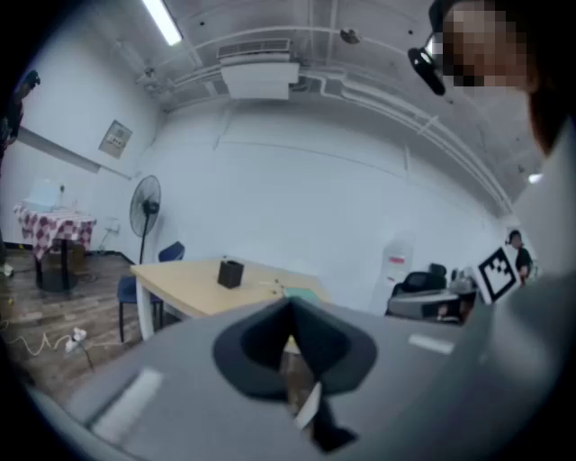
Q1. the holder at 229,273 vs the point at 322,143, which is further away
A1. the point at 322,143

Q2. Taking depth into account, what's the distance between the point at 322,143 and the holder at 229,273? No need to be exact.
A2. 1.7 m

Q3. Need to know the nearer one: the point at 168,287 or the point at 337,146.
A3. the point at 168,287

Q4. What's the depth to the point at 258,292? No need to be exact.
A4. 0.6 m

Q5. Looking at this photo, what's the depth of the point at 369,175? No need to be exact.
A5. 1.4 m

